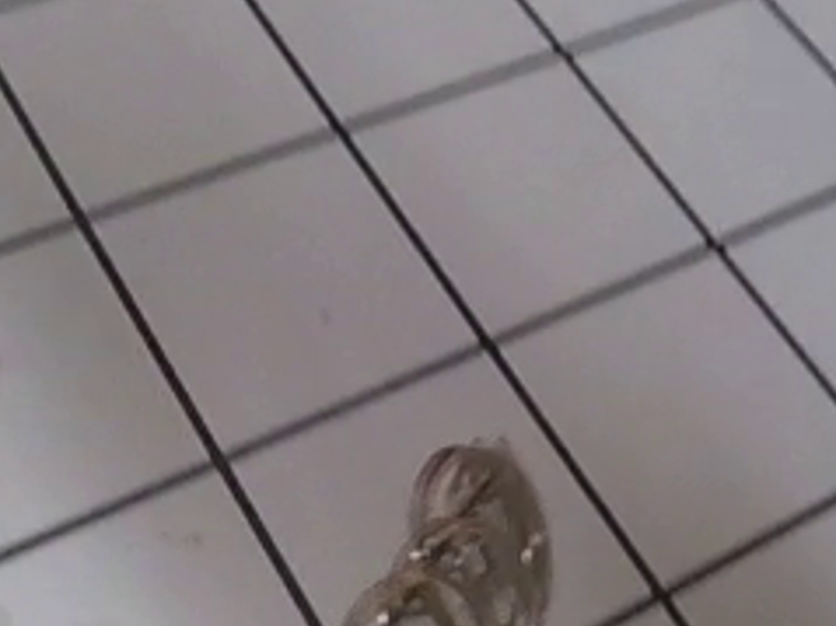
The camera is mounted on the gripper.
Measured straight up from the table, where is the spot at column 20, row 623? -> Roughly 0 mm.
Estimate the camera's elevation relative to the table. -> Roughly 376 mm.
